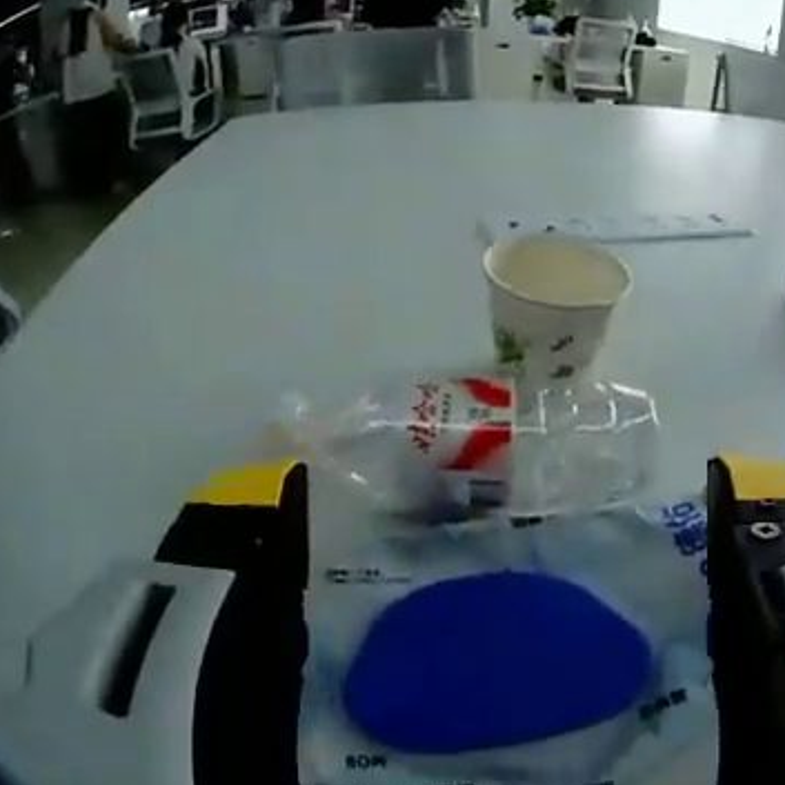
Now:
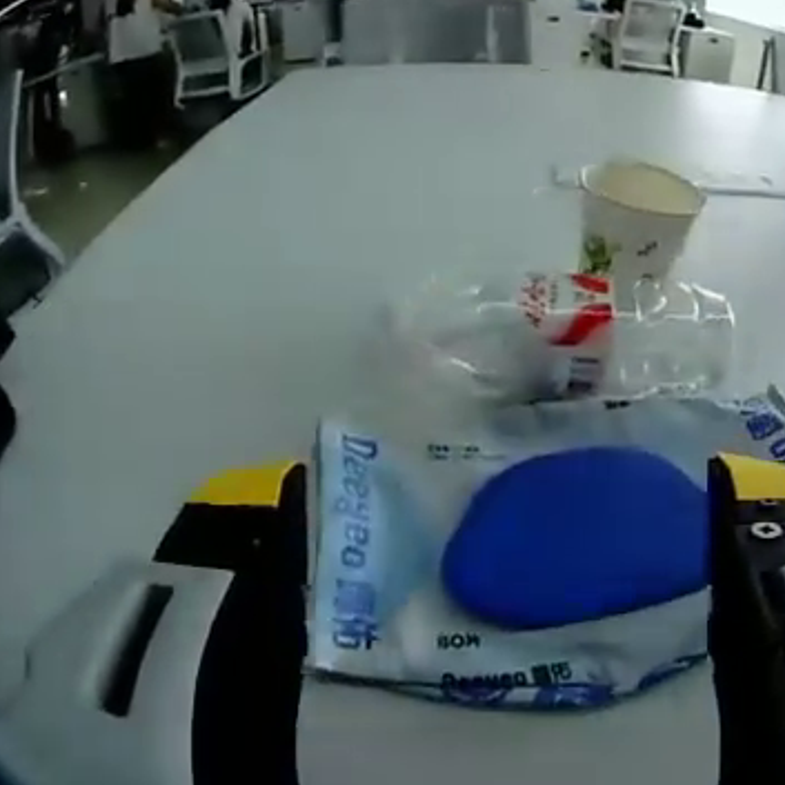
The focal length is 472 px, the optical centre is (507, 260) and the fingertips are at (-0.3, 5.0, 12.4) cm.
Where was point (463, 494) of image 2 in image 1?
[364, 619]
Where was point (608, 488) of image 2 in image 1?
[517, 616]
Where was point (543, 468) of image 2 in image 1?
[448, 593]
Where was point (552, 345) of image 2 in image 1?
[445, 470]
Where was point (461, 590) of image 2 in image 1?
[363, 717]
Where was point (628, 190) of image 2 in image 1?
[536, 282]
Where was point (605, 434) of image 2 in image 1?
[515, 555]
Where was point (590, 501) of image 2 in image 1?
[498, 630]
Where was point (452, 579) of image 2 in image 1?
[353, 706]
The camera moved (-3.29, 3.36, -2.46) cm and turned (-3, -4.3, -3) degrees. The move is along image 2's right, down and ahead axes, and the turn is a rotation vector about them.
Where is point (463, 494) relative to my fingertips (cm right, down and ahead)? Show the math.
Match in image 1: (364, 619)
Lens distortion: too large to triangulate
Depth by eye ≈ 16.8 cm
Right of the camera ≈ -1.7 cm
Down from the camera ≈ 9.2 cm
Offset = (right, down, depth) − fingertips = (-1.7, 9.2, 16.8) − (-0.3, 5.0, 12.4) = (-1.4, 4.2, 4.4) cm
Between the fingers? no
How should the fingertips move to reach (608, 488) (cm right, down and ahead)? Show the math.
Match in image 1: (517, 616)
Lens distortion: too large to triangulate
Depth by eye ≈ 16.6 cm
Right of the camera ≈ 3.9 cm
Down from the camera ≈ 8.9 cm
Offset = (right, down, depth) − fingertips = (3.9, 8.9, 16.6) − (-0.3, 5.0, 12.4) = (4.2, 3.9, 4.2) cm
Between the fingers? no
